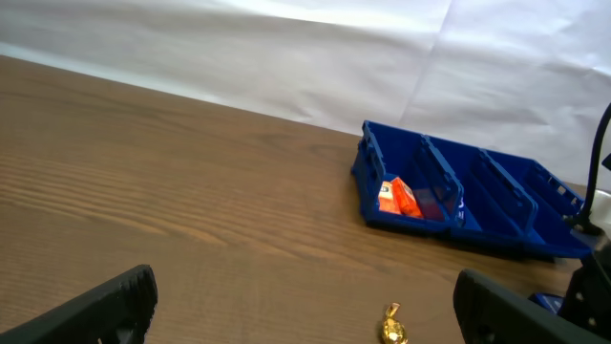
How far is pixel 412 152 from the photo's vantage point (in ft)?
1.582

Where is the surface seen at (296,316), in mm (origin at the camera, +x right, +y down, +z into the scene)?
(-2, 125, 269)

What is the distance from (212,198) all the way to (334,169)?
0.205 meters

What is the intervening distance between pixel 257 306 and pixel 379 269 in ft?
0.467

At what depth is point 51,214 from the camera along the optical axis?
11.84 inches

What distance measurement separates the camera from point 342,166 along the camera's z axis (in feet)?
1.675

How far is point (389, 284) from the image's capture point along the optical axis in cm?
32.3

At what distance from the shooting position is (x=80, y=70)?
0.583m

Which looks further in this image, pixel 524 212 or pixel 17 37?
pixel 17 37

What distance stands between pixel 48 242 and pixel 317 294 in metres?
0.249

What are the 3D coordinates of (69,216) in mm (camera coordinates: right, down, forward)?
(-227, 43, 303)

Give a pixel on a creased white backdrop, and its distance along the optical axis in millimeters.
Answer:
(240,48), 548 millimeters

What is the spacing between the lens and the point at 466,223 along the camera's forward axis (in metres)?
0.449

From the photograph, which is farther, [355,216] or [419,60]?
[419,60]

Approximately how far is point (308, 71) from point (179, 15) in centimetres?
24.2

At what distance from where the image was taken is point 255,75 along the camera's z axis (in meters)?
0.571

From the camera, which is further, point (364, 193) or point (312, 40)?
point (312, 40)

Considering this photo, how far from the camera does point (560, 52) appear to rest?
20.77 inches
